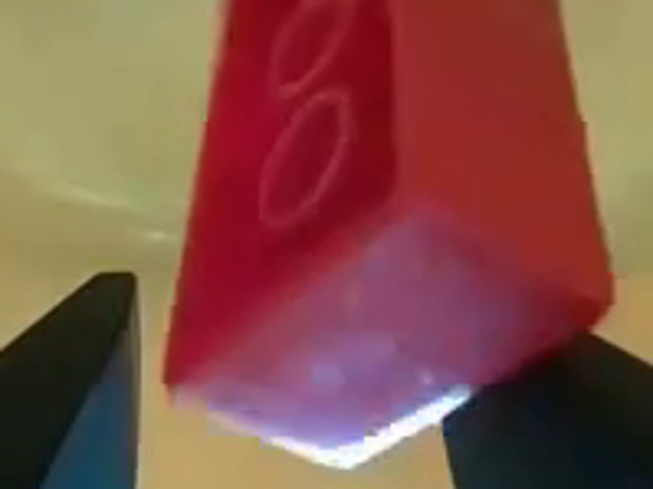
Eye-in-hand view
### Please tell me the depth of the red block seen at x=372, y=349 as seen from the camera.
86 millimeters

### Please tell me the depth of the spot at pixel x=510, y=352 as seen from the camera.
86 millimeters

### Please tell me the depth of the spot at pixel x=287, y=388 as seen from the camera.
90 millimeters

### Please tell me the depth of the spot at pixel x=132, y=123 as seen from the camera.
161 millimeters

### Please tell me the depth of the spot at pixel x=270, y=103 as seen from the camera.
98 millimeters

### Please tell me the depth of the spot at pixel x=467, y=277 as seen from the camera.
79 millimeters

